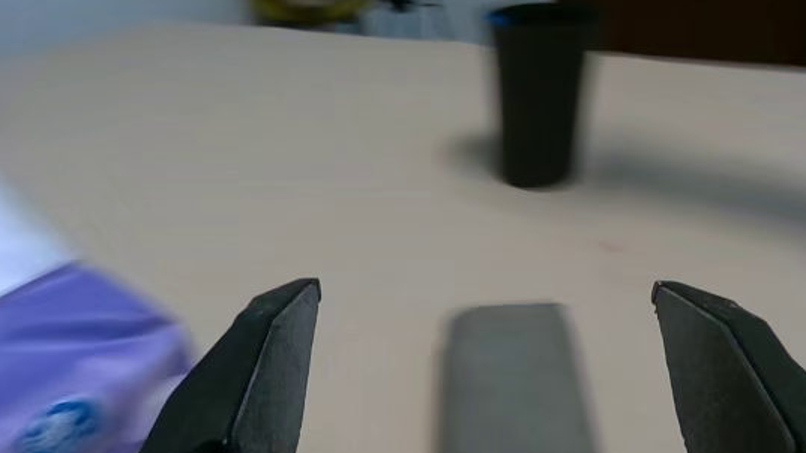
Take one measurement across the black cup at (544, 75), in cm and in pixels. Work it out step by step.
Real span ≈ 12.7 cm
Endpoints: (544, 3), (544, 186)
Span in the image = 186 - 3 = 183 px
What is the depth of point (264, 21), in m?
1.734
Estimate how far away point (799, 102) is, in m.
0.509
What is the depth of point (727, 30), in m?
1.767
